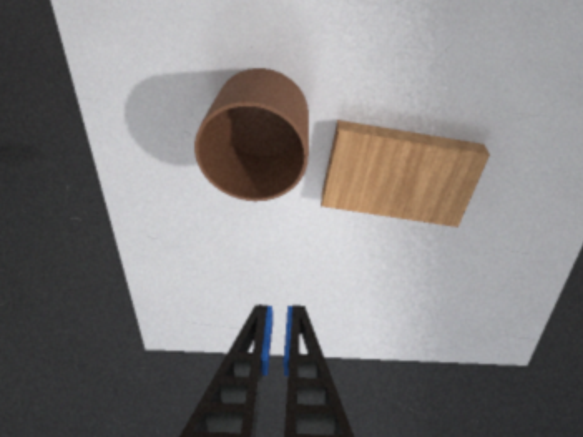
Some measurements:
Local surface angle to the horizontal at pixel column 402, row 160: 0°
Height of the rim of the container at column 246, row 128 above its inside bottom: 4.1 cm
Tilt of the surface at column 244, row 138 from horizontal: 1°
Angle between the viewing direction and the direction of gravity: 38°
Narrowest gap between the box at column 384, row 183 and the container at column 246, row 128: 1.5 cm
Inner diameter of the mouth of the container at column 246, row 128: 5.1 cm
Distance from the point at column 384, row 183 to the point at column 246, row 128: 8.4 cm
